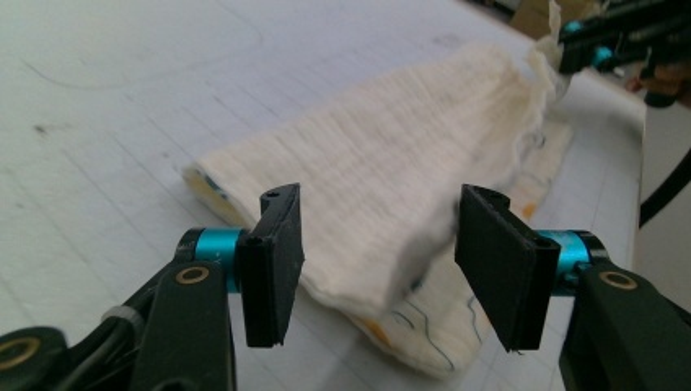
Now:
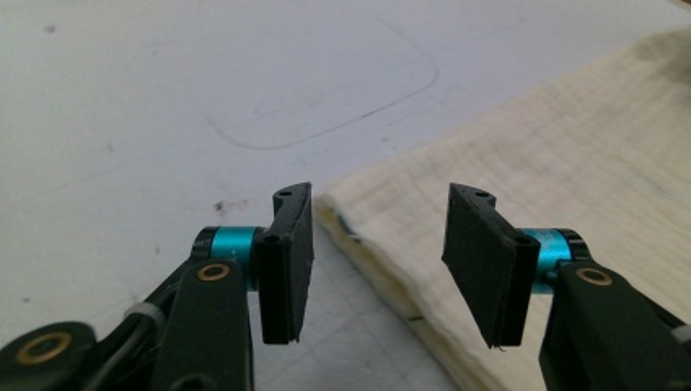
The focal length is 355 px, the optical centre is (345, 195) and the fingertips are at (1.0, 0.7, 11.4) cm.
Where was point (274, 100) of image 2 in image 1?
[101, 52]
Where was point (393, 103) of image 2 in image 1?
[220, 59]
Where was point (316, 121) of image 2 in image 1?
[144, 69]
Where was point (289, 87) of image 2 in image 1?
[117, 43]
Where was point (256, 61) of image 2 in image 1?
[82, 21]
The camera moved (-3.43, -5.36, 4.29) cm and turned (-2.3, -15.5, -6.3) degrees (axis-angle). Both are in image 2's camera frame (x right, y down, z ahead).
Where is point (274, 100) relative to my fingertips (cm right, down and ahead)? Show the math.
In image 1: (101, 52)
Lens distortion: small
Corrected for the turn = (101, 52) rotated by (2.3, 15.5, 6.3) degrees = (235, 36)
Parallax in y = 36 - 100 = -64 px
Pixels from centre = 36 - 195 = -159 px
Depth = (focal length × move down - pixels from centre × move ahead) / parallax = (355 × (-5.36) - (-159) × 4.29) / (-64) = (-1902.8 - (-682.11)) / (-64) = -1220.69 / (-64) = 19.1 cm
Right of the camera = (x - centre x) × depth / focal length = (274 - 345) × 19.1 / 355 = -3.8 cm
Down from the camera = (y - centre y) × depth / focal length = (100 - 195) × 19.1 / 355 = -5.1 cm
From the fingertips = (right, down, depth) - fingertips = (-3.8, -5.1, 19.1) - (1.0, 0.7, 11.4) = (-4.8, -5.8, 7.7) cm
Between the fingers? no
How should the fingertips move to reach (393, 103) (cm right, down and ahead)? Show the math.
In image 1: (220, 59)
Lens distortion: small
Corrected for the turn = (220, 59) rotated by (2.3, 15.5, 6.3) degrees = (335, 42)
Parallax in y = 42 - 103 = -61 px
Pixels from centre = 42 - 195 = -153 px
Depth = (focal length × move down - pixels from centre × move ahead) / parallax = (355 × (-5.36) - (-153) × 4.29) / (-61) = (-1902.8 - (-656.37)) / (-61) = -1246.43 / (-61) = 20.4 cm
Right of the camera = (x - centre x) × depth / focal length = (393 - 345) × 20.4 / 355 = 2.8 cm
Down from the camera = (y - centre y) × depth / focal length = (103 - 195) × 20.4 / 355 = -5.3 cm
From the fingertips = (right, down, depth) - fingertips = (2.8, -5.3, 20.4) - (1.0, 0.7, 11.4) = (1.8, -6.0, 9.0) cm
Between the fingers? no
